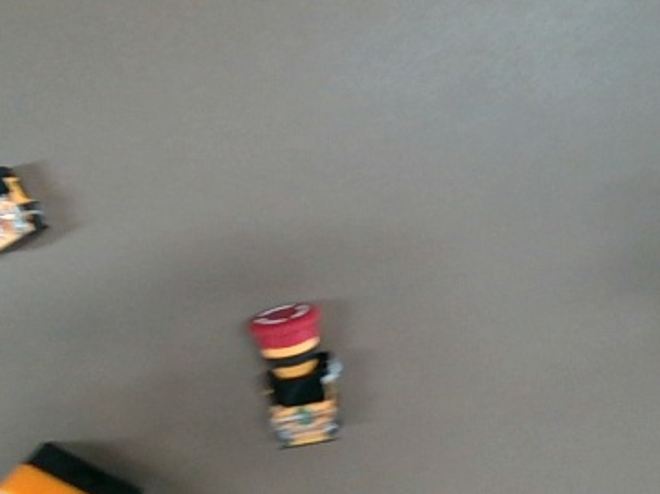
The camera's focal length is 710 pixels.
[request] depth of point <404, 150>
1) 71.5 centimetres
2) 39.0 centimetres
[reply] 2)
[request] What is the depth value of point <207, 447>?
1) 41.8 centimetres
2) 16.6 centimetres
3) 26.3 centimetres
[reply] 1)
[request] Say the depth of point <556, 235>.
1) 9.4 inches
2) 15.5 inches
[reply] 2)
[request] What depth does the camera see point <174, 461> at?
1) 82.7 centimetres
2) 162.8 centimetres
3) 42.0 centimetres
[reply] 3)
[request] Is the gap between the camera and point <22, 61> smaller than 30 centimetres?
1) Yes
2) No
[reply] 2)
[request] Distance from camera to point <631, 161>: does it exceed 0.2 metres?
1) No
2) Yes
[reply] 2)
